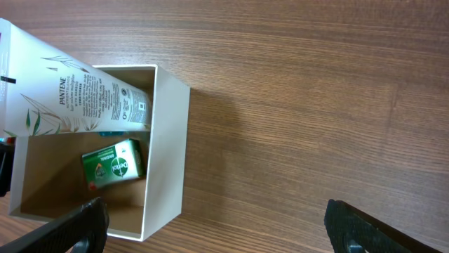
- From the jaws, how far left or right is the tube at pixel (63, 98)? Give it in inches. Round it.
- Left by 5 inches
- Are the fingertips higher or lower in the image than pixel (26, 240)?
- Higher
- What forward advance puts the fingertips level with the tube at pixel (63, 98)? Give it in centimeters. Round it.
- 10 centimeters
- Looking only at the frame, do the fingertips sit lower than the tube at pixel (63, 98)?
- Yes
